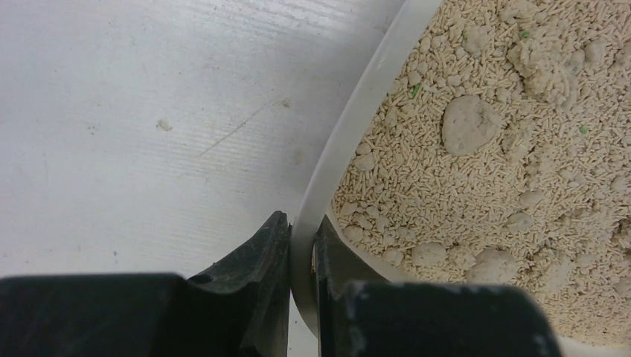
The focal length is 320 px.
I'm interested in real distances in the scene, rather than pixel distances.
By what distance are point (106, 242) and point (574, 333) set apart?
34.8 cm

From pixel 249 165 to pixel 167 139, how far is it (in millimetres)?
49

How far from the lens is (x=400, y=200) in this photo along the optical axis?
187 mm

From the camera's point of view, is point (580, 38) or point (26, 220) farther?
point (26, 220)

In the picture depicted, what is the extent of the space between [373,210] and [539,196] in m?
0.103

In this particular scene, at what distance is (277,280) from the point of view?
3.69 inches

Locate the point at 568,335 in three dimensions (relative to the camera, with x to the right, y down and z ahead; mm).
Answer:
(196, 118, 245)

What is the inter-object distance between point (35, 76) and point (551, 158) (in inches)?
11.46

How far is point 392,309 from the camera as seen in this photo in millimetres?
32

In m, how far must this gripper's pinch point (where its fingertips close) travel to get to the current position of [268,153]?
0.059

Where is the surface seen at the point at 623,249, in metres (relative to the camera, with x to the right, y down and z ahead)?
(0.207, 0.045, 0.212)

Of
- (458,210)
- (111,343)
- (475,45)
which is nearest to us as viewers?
(111,343)

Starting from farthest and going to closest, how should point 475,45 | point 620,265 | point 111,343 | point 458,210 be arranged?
point 620,265, point 458,210, point 475,45, point 111,343

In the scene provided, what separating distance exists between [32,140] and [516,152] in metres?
0.278

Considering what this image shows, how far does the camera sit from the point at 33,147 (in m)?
0.186

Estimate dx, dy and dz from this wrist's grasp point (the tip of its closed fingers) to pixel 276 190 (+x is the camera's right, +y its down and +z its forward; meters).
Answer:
(-0.018, -0.012, 0.053)

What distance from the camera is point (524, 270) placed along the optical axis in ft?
0.716

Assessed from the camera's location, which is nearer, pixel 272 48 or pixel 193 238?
pixel 272 48

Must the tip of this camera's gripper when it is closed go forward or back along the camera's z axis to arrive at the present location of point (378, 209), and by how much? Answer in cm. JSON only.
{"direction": "forward", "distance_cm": 3.9}

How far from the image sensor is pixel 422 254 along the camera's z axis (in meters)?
0.207

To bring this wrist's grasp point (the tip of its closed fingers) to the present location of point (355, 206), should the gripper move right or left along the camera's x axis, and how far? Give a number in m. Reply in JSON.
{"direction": "right", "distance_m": 0.029}

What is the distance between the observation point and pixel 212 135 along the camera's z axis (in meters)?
0.187

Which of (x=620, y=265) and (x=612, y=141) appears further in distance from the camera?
(x=620, y=265)

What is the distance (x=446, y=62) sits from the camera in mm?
164

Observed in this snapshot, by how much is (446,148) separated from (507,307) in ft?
0.515

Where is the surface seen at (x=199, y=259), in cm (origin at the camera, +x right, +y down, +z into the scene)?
(-7.8, 5.3, 21.9)

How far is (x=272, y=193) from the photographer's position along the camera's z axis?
7.97 inches
